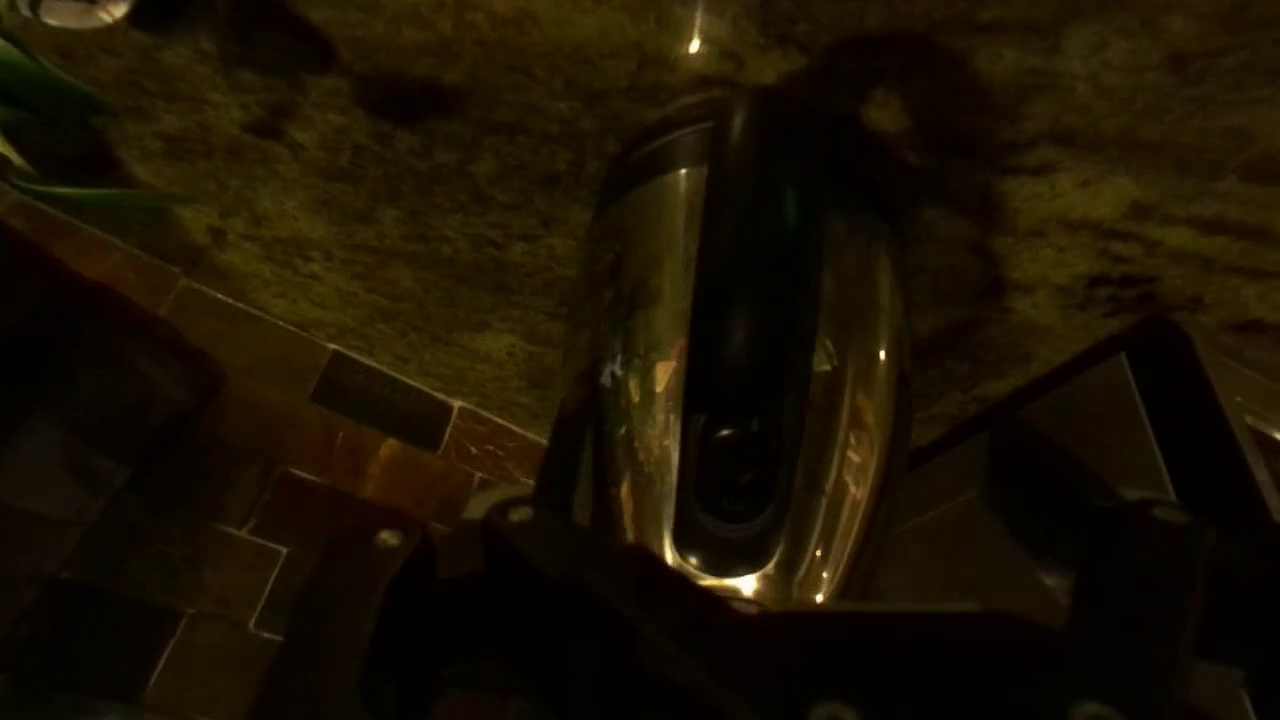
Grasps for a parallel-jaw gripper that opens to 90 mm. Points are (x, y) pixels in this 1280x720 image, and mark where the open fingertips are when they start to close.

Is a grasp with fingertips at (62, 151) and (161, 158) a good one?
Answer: Yes

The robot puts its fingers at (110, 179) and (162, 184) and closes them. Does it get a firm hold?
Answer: Yes

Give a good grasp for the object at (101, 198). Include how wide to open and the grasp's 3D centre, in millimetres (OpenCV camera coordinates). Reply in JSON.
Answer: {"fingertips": [[93, 181], [182, 207]], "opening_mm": 44, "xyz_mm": [-264, -88, 383]}

